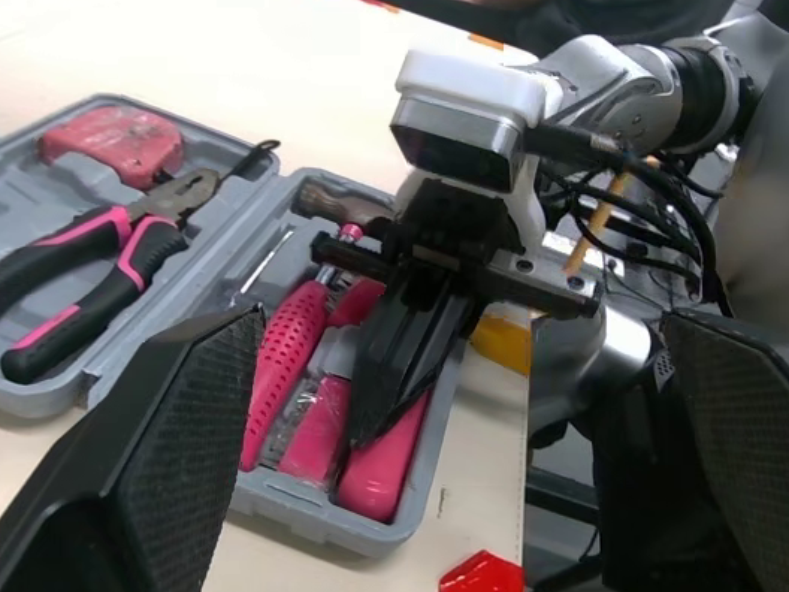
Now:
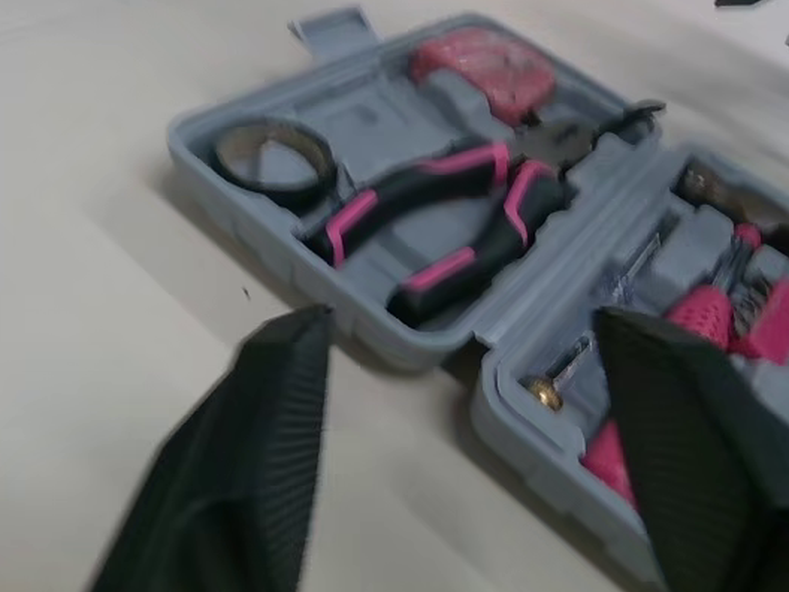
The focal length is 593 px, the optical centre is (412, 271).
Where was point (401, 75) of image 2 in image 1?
[36, 163]
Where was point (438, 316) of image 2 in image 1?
[56, 366]
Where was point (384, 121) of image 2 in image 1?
[11, 211]
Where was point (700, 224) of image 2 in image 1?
[307, 234]
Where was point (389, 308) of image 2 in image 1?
[3, 372]
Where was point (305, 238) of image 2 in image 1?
out of view
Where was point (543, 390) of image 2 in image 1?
hidden
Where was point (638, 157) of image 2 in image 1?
[257, 190]
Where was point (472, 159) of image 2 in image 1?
[90, 228]
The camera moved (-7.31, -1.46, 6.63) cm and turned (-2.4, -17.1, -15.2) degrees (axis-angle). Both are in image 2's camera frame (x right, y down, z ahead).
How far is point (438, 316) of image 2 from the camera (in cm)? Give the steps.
Same point in image 1: (56, 366)
Lens distortion: small
Corrected for the turn = (56, 366) rotated by (2.4, 17.1, 15.2) degrees = (257, 268)
Shift in x = 257 - 438 = -181 px
Pixels from centre = 257 - 412 = -155 px
Depth = (focal length * move right - pixels from centre * move ahead) / shift = (593 * (-7.31) - (-155) * 6.63) / (-181) = (-4334.83 - (-1027.65)) / (-181) = -3307.18 / (-181) = 18.3 cm
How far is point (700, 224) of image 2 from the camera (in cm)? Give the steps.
Same point in image 1: (307, 234)
Lens distortion: small
Corrected for the turn = (307, 234) rotated by (2.4, 17.1, 15.2) degrees = (500, 207)
Shift in x = 500 - 700 = -200 px
Pixels from centre = 500 - 412 = 88 px
Depth = (focal length * move right - pixels from centre * move ahead) / shift = (593 * (-7.31) - 88 * 6.63) / (-200) = (-4334.83 - 583.44) / (-200) = -4918.27 / (-200) = 24.6 cm
